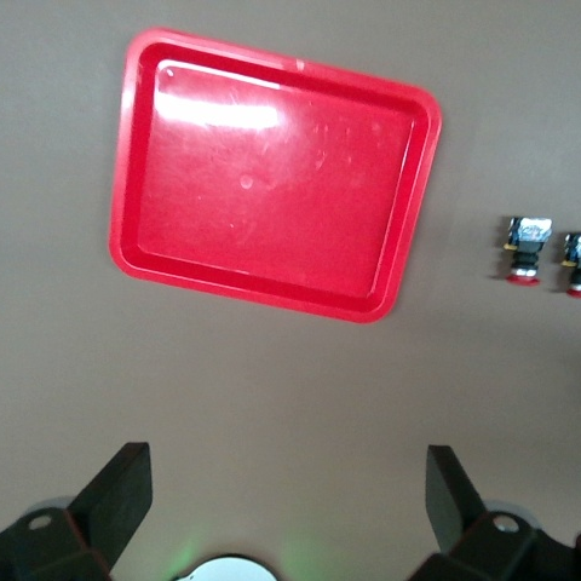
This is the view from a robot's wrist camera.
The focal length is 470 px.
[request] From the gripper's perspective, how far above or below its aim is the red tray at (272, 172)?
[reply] 6.7 inches up
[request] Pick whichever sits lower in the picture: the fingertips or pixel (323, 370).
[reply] The fingertips
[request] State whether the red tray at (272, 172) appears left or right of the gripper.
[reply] Left
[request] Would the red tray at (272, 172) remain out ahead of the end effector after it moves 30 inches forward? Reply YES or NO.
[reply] NO
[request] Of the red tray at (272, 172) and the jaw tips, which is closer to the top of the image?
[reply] The red tray at (272, 172)
